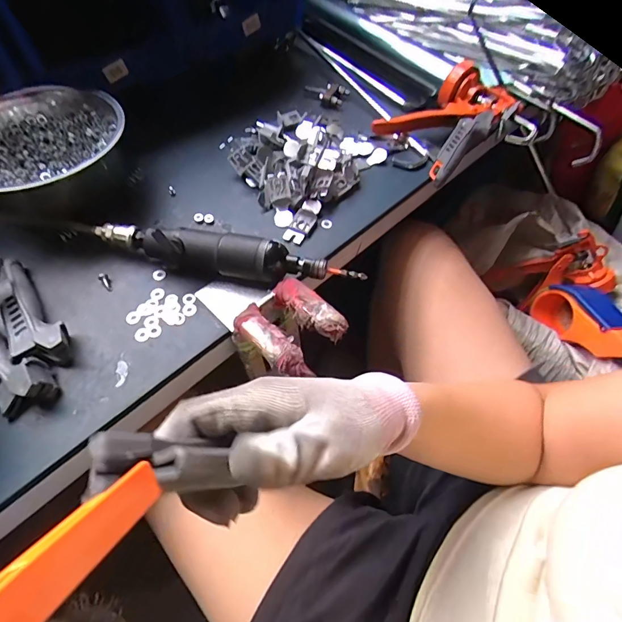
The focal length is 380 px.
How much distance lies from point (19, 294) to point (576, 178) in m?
0.961

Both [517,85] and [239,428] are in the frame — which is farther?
[517,85]

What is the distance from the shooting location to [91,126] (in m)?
0.453

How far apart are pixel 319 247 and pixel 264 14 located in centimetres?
49.5

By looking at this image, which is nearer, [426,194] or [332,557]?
[332,557]

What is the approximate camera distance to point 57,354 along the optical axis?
320mm

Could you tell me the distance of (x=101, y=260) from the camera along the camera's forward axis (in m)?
0.394

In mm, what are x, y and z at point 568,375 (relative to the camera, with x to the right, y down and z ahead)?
(373, 93, 546)

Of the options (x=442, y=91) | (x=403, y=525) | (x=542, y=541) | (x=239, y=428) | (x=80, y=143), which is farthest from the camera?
(x=442, y=91)

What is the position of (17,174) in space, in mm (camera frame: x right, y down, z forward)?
(-328, -153, 421)

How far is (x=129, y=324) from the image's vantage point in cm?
34.9

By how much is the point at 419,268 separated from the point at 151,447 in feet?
1.470

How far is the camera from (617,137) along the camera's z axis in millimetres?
743

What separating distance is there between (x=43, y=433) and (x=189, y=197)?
0.279 metres

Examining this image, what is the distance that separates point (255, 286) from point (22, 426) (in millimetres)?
218

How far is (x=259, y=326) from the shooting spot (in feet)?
1.028

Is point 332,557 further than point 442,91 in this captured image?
No

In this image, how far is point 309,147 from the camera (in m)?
0.440

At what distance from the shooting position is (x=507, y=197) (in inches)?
28.80

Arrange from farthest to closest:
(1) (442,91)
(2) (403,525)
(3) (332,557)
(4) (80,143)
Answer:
(1) (442,91)
(4) (80,143)
(2) (403,525)
(3) (332,557)

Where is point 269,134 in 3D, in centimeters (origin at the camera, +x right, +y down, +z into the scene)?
(-5.2, -22.2, 47.6)

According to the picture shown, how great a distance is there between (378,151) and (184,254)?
0.947ft

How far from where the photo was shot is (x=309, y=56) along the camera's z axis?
0.625 metres
